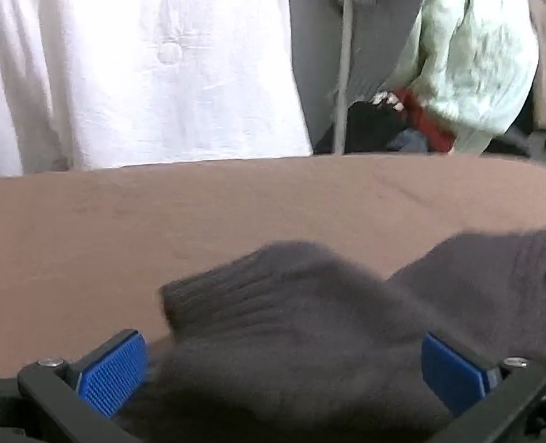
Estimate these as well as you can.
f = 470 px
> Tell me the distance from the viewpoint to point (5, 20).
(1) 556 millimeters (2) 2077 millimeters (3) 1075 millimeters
(1) 556 millimeters
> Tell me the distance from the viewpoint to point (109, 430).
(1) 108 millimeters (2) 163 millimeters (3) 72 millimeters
(3) 72 millimeters
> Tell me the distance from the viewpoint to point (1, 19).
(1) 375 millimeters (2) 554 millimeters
(2) 554 millimeters
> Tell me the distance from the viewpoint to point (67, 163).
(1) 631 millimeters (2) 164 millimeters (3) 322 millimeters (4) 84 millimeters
(1) 631 millimeters
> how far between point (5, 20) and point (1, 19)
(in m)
0.007 meters
